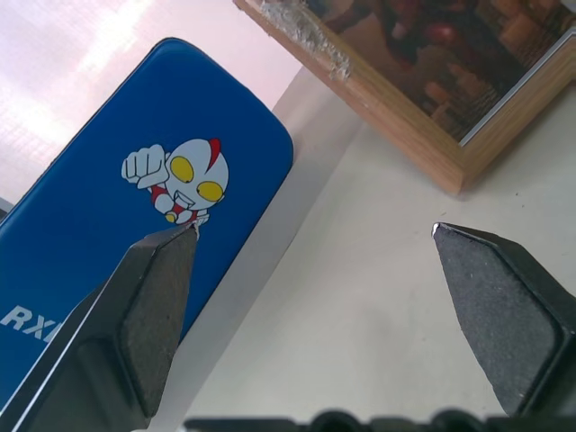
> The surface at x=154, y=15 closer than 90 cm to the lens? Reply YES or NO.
YES
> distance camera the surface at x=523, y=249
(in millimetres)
76 mm
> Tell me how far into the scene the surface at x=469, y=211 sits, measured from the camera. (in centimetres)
16.2 cm
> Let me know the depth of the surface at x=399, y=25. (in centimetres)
17.7 cm
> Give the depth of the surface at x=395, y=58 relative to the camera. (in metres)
0.177 m
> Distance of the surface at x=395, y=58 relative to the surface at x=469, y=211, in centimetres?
8.3 cm
